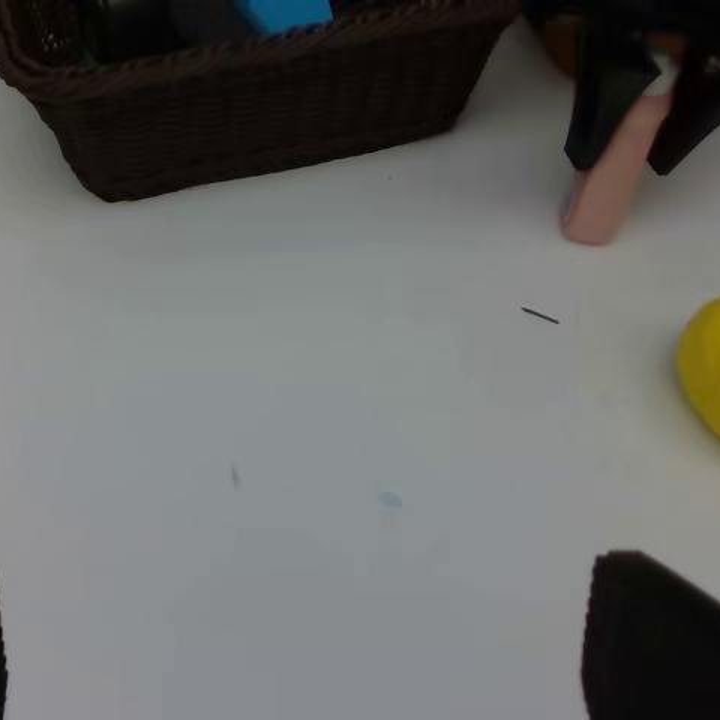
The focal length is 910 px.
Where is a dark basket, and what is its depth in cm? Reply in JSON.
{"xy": [369, 81], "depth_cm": 50.5}
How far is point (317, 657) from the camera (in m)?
0.38
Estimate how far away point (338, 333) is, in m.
0.48
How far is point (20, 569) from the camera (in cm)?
39.7
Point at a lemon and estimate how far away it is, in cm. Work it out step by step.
Position in the image: (710, 344)
Endpoints: (708, 305), (708, 425)
Span in the image = 425 - 305 = 120 px
Physical span ≈ 5.6 cm
Distance = focal length * physical span / span in the image = 910 * 5.6 / 120 = 42.5 cm
